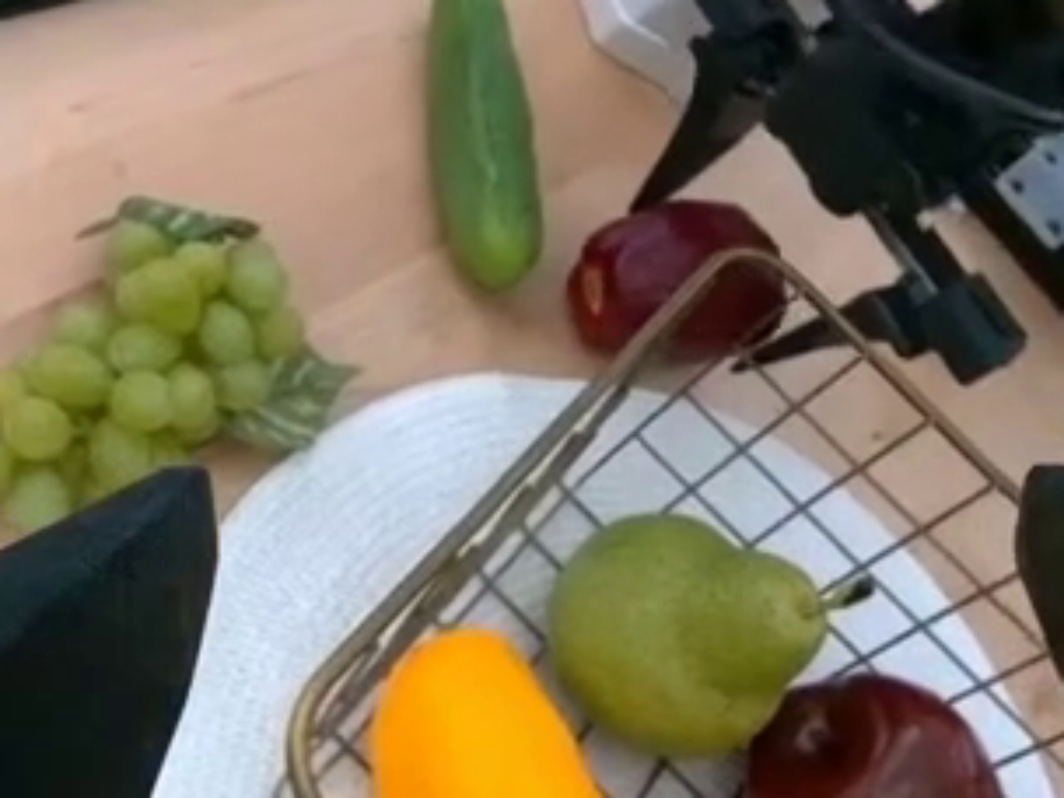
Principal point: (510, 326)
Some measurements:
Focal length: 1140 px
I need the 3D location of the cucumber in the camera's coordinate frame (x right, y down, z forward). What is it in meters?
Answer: -0.010, -0.080, 0.460
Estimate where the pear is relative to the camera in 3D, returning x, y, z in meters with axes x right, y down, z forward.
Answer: 0.051, 0.093, 0.344
